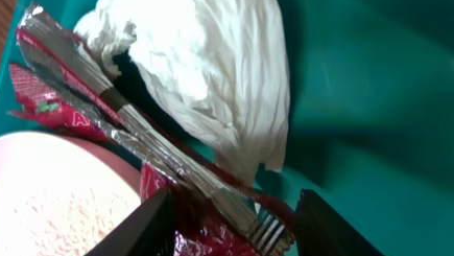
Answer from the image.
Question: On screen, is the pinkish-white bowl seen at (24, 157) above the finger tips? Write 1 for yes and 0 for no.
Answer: 1

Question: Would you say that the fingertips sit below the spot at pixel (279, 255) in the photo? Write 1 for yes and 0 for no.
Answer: 0

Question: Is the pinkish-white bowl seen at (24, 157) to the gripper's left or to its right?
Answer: left

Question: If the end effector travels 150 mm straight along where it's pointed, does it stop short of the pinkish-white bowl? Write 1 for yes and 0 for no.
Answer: 0

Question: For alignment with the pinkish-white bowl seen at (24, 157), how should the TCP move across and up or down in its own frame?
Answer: 109 mm to the left; 36 mm down

